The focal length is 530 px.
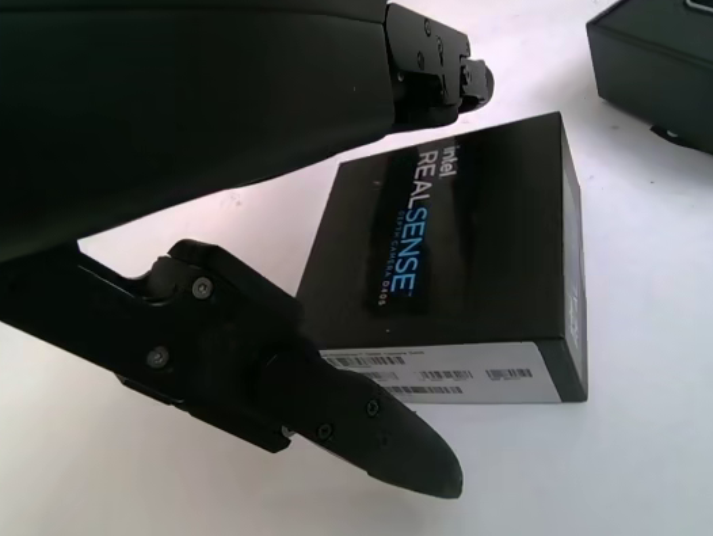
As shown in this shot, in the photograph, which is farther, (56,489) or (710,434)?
(56,489)

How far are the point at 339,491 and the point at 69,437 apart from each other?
0.15m

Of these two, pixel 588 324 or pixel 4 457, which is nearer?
pixel 588 324

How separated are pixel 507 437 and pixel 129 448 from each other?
0.17 meters

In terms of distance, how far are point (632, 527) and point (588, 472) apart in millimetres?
18

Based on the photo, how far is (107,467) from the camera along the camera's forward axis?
243 millimetres

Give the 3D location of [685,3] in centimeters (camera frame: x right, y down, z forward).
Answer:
(12.7, -10.2, 20.2)

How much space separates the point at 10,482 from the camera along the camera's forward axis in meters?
0.26

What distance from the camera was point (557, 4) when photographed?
0.993 feet

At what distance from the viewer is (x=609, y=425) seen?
177 mm

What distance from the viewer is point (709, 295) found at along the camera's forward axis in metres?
0.18

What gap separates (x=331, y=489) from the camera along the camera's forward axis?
0.653 feet

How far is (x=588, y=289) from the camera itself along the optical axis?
0.659 ft

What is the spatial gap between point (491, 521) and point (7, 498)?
0.23 metres

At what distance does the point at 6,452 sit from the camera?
0.28 meters

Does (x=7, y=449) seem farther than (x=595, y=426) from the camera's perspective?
Yes

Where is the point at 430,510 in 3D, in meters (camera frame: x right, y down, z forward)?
(0.025, 0.082, 0.182)

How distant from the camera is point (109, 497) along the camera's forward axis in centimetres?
23.3

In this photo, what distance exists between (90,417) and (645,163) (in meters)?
0.28

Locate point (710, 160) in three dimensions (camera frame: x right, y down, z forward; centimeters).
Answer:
(13.9, -4.2, 20.8)

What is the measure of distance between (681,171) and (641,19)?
0.06 metres
